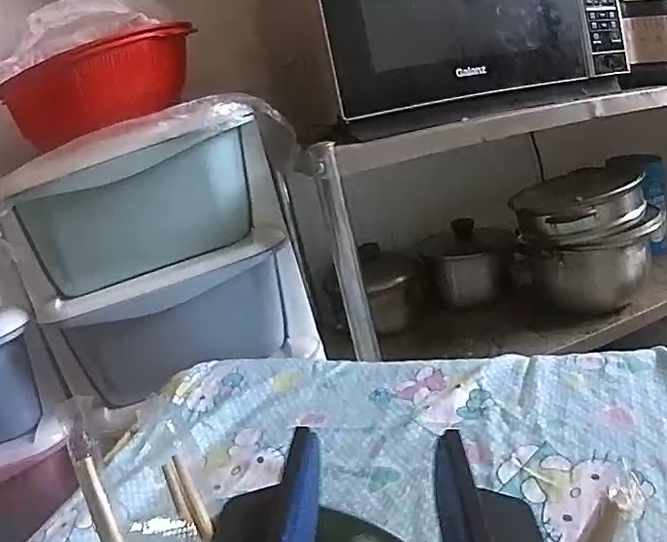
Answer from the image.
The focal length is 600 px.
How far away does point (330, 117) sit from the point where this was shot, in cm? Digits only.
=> 73.9
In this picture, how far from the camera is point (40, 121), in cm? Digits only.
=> 67.8
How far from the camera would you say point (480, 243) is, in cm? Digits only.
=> 102.6
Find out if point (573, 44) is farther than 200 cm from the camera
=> no
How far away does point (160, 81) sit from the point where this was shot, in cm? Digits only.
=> 70.5
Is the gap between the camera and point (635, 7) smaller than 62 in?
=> yes
